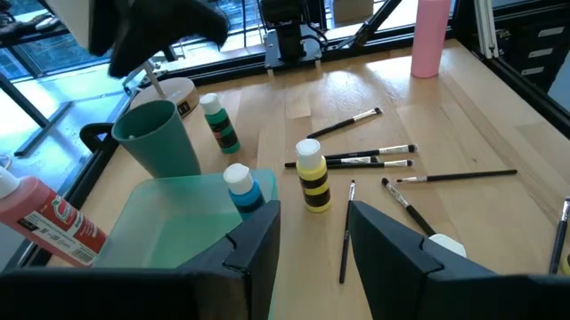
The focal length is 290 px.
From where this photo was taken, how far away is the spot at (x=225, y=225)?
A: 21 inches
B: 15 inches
B
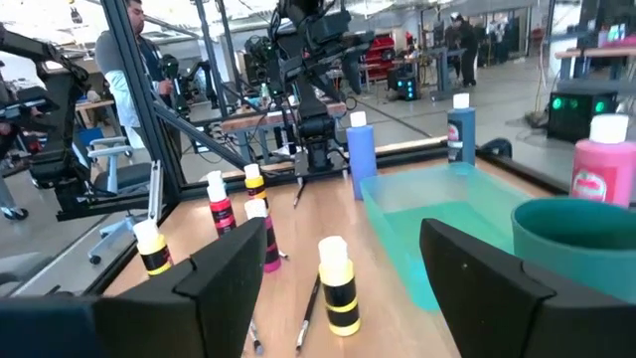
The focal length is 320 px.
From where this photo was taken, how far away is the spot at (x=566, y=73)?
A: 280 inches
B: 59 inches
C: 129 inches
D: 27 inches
C
